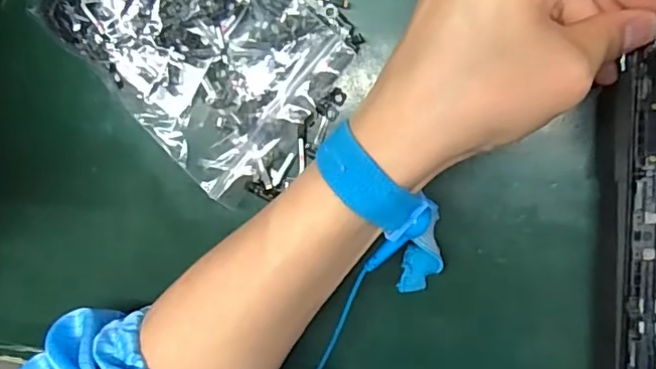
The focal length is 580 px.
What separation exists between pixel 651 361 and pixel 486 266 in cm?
7.9

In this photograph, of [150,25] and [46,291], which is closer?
[150,25]

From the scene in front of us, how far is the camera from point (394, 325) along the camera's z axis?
0.961 feet

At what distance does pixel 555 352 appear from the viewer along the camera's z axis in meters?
0.287

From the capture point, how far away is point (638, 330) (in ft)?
0.827

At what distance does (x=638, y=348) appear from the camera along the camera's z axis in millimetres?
253

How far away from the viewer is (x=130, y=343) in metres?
0.250

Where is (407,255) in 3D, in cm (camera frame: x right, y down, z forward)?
(3.8, 3.4, 27.7)

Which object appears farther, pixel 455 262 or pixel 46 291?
pixel 46 291

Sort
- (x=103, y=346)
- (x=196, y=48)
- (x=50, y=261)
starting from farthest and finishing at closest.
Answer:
(x=50, y=261), (x=196, y=48), (x=103, y=346)

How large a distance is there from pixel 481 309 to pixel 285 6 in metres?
0.175

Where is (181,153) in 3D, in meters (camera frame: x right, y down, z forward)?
(-0.073, -0.015, 0.286)

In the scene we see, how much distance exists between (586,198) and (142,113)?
21.9 cm

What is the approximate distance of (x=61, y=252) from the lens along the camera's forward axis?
1.050 feet

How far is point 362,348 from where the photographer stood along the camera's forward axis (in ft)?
0.978

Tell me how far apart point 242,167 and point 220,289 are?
71 millimetres

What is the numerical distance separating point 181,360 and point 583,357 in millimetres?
192

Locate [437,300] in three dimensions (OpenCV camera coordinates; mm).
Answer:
(54, 58, 289)

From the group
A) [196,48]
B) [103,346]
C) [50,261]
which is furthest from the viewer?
[50,261]

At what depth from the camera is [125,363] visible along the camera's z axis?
0.243 metres

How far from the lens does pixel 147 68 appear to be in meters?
0.280

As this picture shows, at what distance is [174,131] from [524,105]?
0.168 metres

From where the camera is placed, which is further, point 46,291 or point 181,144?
point 46,291
